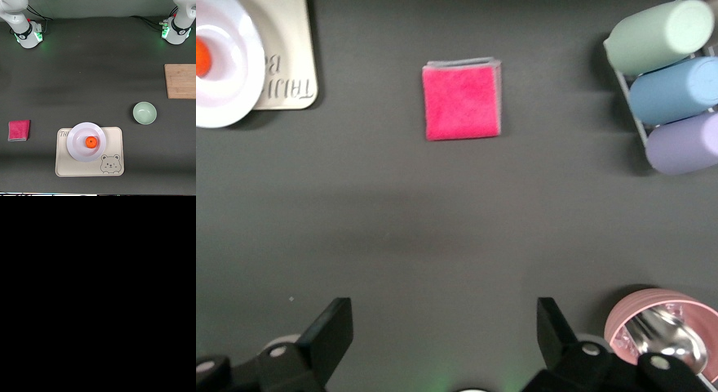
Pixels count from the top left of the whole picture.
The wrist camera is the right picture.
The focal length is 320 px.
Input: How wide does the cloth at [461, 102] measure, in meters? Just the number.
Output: 0.122
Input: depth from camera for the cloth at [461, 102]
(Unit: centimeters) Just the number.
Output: 49.5
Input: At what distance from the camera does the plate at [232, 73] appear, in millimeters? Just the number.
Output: 525
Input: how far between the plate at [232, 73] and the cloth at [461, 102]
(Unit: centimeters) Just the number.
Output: 38.9
